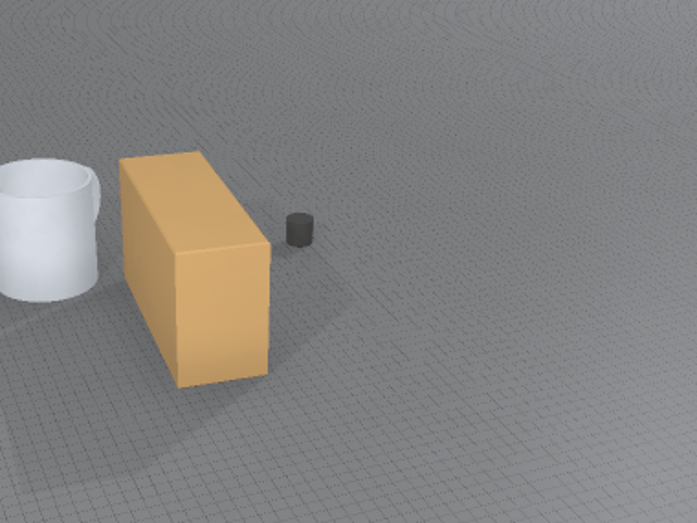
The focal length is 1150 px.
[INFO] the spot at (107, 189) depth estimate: 1047 millimetres
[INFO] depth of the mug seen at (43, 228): 823 millimetres
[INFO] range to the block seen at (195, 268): 715 millimetres
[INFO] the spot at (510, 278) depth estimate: 925 millimetres
